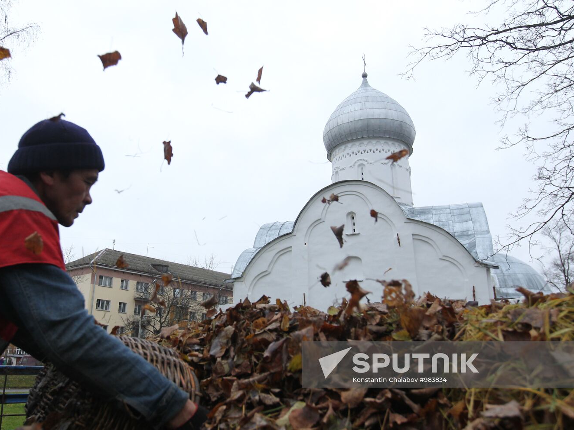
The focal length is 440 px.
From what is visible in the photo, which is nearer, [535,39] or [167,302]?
[535,39]

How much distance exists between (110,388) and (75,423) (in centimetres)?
27

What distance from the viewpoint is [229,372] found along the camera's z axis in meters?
2.09

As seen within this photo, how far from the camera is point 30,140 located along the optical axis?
6.01ft

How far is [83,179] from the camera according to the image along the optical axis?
191 centimetres

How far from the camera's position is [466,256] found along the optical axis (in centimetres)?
1608

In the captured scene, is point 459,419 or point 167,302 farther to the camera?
point 167,302

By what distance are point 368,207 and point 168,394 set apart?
1643 centimetres

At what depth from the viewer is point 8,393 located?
17.6 ft

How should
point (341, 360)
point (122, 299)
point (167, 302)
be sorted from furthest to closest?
point (122, 299) → point (167, 302) → point (341, 360)

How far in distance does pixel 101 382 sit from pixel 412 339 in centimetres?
120

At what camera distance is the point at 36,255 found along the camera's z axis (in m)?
1.47

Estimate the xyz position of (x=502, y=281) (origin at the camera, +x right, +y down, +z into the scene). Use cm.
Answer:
(902, 278, 1871)

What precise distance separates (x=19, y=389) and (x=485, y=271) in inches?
750

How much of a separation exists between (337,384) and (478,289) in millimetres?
15358

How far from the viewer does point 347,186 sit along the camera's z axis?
58.3 ft

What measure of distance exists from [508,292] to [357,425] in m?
18.3

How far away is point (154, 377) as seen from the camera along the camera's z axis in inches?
61.7

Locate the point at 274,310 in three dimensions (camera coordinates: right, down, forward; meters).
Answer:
(-0.07, 0.55, 2.58)

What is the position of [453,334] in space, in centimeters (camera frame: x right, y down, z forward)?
(70, 50, 187)

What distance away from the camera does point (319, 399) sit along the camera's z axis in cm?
174

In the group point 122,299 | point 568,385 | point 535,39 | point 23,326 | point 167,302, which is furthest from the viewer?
point 122,299
